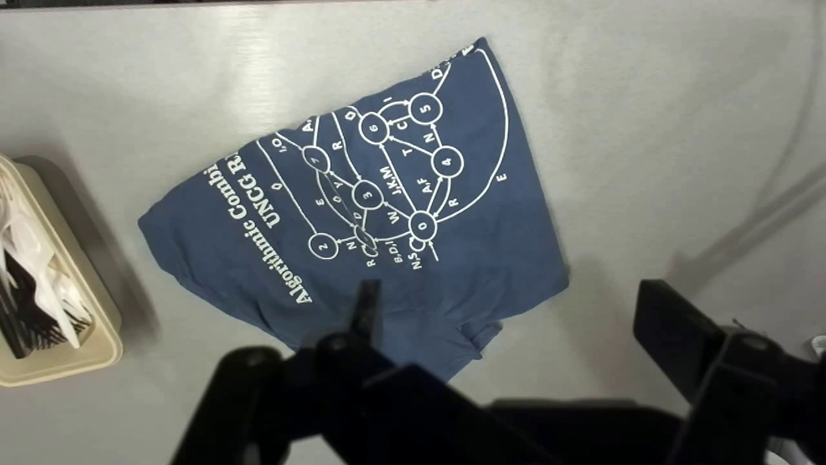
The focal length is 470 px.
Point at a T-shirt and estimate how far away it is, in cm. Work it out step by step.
Position in the image: (388, 192)
Opposite edges: (229, 314), (537, 176)
Apparent size = √((537 - 229)² + (314 - 176)²) = 338 px
Real size ≈ 31.9 cm
Distance = focal length · real size / apparent size = 470 · 31.9 / 338 = 44.4 cm
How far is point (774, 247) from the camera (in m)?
0.438
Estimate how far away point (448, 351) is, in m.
0.466
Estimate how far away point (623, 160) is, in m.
0.412
